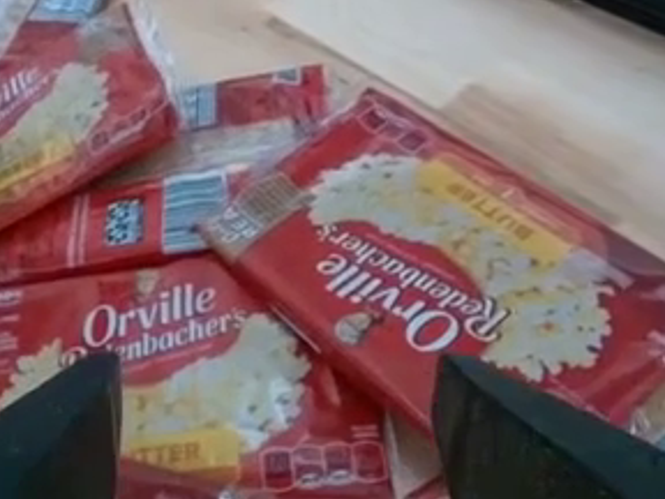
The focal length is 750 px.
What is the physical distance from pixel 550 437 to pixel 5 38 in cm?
39.8

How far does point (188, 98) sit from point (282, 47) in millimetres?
58

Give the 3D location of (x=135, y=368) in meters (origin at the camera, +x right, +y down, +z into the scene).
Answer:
(-0.075, 0.045, 0.275)

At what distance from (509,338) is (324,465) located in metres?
0.08

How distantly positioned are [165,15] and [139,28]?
2.27 inches

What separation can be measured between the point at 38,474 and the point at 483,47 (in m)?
0.35

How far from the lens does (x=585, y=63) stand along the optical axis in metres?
0.36

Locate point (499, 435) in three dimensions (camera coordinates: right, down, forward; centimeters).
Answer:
(1.9, 2.1, 9.0)

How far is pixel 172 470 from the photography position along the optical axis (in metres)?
0.24

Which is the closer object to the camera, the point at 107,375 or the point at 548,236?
the point at 107,375

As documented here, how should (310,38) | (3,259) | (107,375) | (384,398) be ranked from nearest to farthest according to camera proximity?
(107,375) → (384,398) → (3,259) → (310,38)

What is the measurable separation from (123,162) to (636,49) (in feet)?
0.79

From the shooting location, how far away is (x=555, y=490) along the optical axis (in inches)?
3.12

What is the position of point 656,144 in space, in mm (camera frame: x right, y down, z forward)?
(131, -43, 333)

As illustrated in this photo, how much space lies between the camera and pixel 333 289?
0.932 feet

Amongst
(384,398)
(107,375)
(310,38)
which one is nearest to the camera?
(107,375)

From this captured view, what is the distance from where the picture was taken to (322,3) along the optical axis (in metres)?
0.41

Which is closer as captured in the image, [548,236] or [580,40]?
[548,236]

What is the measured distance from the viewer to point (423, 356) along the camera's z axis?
26.4 centimetres

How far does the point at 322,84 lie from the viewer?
0.37m

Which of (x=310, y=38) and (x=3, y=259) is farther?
(x=310, y=38)

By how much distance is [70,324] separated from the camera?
0.941 ft

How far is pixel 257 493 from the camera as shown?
24.8cm
